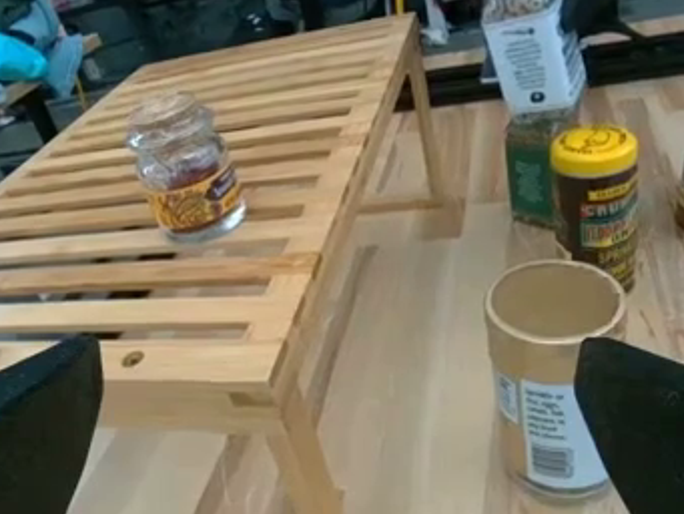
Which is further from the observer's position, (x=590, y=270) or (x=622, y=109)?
(x=622, y=109)

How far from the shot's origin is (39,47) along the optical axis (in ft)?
4.264

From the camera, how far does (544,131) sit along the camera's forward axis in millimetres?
466

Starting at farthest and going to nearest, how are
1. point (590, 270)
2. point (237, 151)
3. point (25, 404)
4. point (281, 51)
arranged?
point (281, 51) > point (237, 151) > point (590, 270) > point (25, 404)

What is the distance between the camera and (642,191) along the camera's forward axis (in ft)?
1.775

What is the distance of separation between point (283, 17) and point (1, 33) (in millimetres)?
1750

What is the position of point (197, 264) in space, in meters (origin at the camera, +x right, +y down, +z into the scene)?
(-0.063, 0.003, 0.278)

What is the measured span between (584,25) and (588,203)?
0.124m

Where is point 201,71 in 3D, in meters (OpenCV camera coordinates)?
(-0.117, -0.154, 0.528)

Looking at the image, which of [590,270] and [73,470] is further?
[590,270]

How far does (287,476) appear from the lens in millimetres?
238

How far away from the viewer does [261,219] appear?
0.302 meters

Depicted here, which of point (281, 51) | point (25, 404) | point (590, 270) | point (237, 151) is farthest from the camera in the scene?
point (281, 51)

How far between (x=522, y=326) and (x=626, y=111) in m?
0.418

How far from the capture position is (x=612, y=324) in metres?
0.298

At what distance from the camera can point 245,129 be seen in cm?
39.3

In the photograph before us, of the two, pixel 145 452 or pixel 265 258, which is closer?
pixel 265 258

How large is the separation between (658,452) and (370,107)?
31.4 centimetres

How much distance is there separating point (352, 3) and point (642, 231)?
7.187 ft

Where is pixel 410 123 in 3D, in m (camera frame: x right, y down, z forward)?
(0.080, -0.162, 0.797)

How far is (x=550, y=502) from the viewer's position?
1.169 ft

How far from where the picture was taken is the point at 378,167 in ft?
2.355

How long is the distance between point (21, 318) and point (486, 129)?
2.023 ft
